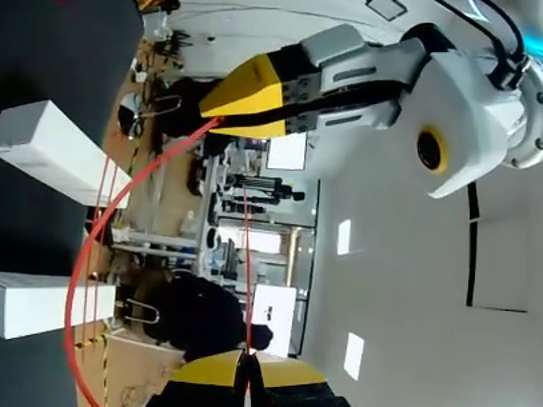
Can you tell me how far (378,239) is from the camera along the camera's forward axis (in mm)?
3490

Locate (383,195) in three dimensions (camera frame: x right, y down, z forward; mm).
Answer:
(1472, -128, 3497)

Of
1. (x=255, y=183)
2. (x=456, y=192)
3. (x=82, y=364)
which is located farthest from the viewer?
(x=255, y=183)

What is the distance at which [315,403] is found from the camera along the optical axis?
0.059 meters

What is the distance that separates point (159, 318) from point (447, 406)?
6.945 ft

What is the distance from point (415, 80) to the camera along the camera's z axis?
0.465ft

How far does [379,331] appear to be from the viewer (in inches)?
112.22

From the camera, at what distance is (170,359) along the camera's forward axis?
3535 millimetres

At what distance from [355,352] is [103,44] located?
400.1 centimetres

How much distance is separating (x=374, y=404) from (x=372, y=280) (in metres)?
1.580

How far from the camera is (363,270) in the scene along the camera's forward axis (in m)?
3.784

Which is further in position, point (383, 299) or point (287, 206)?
point (287, 206)

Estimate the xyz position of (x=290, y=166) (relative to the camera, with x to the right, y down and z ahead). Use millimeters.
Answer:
(170, -339, 2535)

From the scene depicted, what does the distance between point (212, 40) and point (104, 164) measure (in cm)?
276.8

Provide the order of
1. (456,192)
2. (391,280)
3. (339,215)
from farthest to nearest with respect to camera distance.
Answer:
1. (339,215)
2. (391,280)
3. (456,192)

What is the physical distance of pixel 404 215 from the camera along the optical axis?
2841 mm

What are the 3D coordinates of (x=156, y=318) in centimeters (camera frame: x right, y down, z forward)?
(-66.0, 65.7, 143.2)

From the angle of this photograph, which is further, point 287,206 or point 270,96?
point 287,206

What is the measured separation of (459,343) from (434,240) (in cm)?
95.2

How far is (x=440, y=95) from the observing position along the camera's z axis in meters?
0.120

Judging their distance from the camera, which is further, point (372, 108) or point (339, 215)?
point (339, 215)

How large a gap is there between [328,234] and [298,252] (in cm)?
78.7

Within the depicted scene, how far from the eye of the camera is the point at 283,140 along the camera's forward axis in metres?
2.610
